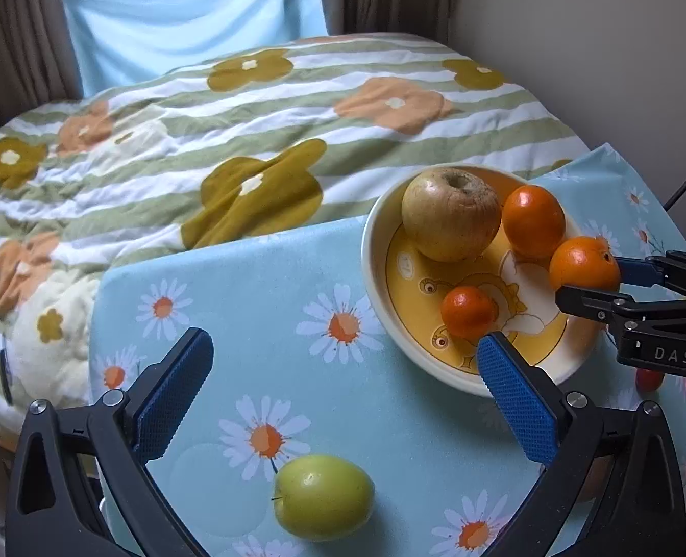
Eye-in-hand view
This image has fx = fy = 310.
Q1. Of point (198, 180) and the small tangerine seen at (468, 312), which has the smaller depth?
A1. The small tangerine seen at (468, 312).

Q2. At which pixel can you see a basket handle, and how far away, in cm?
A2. Not in this picture.

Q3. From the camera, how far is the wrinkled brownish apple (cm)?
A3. 18.8 centimetres.

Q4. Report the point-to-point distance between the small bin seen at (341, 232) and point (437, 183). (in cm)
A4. Not found.

